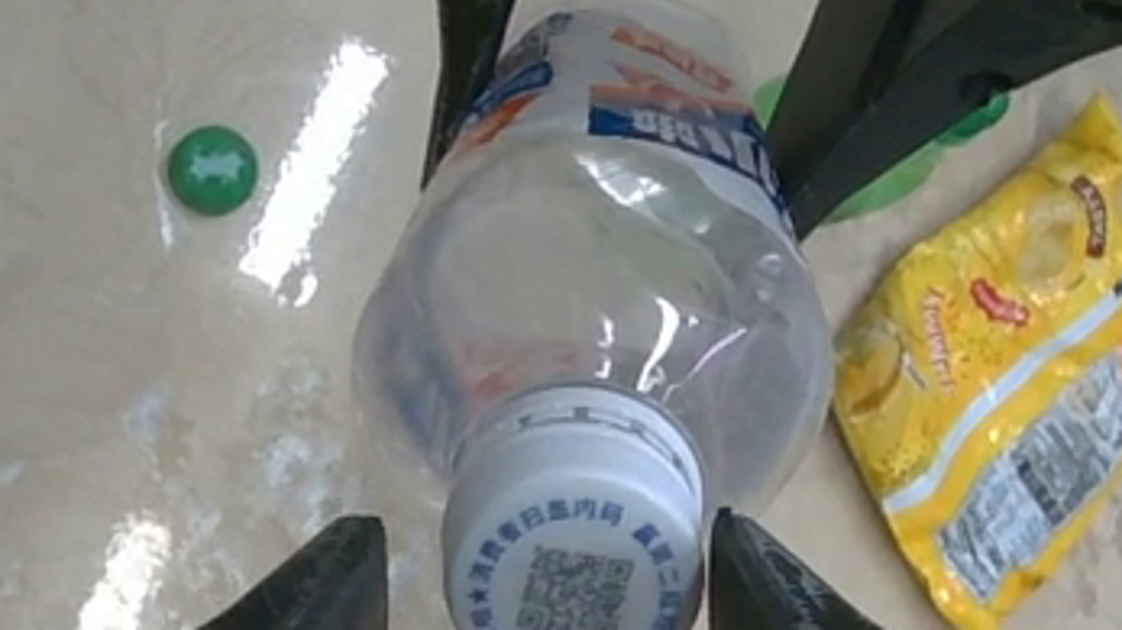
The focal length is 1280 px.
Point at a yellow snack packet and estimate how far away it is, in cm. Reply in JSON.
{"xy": [1023, 353], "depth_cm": 60.3}
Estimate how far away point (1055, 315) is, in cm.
60.4
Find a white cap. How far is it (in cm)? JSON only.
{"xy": [577, 486], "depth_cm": 13.6}
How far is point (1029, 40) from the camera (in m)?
0.18
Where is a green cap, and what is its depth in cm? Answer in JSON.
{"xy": [211, 169], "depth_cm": 44.1}
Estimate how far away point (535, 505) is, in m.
0.14
